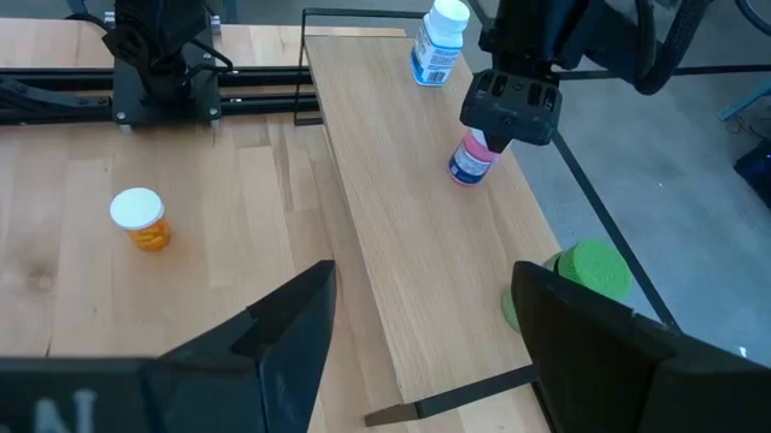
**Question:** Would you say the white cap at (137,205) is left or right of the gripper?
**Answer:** Easy: left.

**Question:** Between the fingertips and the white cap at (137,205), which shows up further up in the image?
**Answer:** The white cap at (137,205) is further up in the image.

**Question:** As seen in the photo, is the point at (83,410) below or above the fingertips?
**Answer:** The point at (83,410) appears below the fingertips in the photo.

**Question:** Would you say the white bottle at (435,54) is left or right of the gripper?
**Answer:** Easy: right.

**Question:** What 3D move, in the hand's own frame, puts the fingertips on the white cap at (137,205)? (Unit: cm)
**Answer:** Go 25.6 cm left, 7.1 cm down and 26.4 cm forward.

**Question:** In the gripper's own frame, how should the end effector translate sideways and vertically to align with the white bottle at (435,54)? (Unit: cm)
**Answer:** Shift 4.3 cm right and 6.9 cm up.

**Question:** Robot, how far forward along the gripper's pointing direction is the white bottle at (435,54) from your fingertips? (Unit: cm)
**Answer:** 34.9 cm along the approach axis.

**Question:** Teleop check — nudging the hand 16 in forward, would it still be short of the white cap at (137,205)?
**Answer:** No

